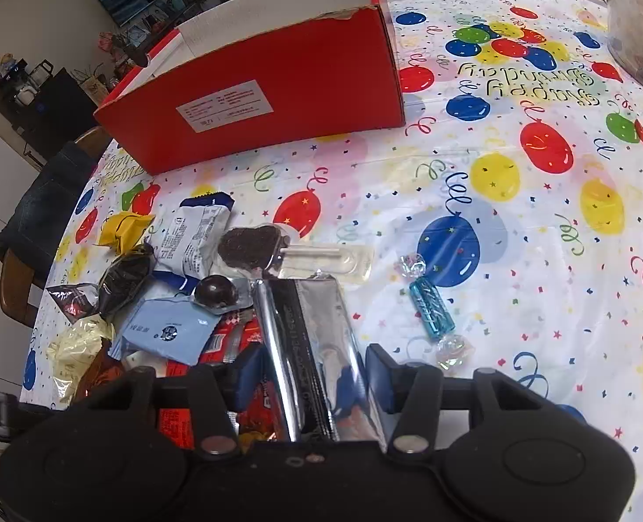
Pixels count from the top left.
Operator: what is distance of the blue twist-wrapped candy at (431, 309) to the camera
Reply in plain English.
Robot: Roughly 16.7 centimeters from the viewpoint.
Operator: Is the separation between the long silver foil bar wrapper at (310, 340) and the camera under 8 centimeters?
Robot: no
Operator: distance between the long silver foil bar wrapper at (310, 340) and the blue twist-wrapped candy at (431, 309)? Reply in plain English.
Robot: Best guess: 7.0 centimeters.
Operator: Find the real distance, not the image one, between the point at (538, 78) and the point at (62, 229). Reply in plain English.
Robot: It's about 78.4 centimeters.
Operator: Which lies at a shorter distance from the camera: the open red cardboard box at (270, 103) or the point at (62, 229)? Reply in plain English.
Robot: Should be the open red cardboard box at (270, 103).
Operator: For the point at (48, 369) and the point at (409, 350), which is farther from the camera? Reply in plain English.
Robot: The point at (48, 369).
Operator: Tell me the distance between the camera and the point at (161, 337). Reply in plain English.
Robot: I'd estimate 18.3 centimeters.
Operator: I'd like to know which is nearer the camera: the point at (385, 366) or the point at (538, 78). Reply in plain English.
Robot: Looks like the point at (385, 366).
